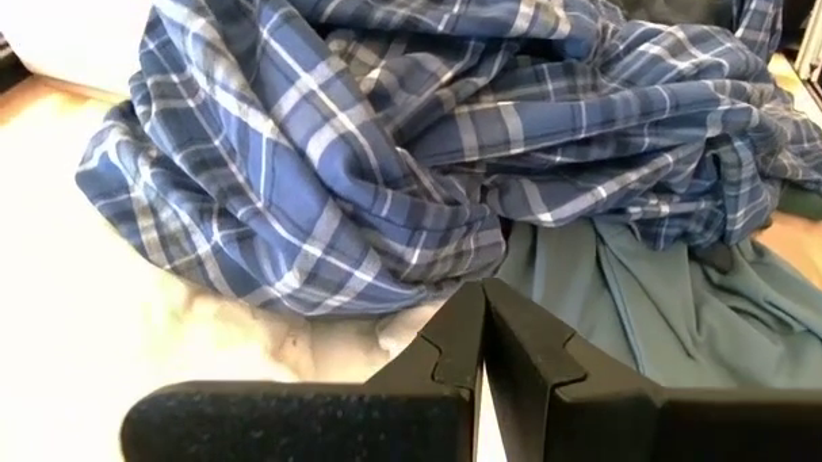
For the TCP to reach the plaid shirt @ (549,103), what translation is needed in the TCP frame?
Roughly 3.9 centimeters to the right, 3.8 centimeters up and 10.4 centimeters forward.
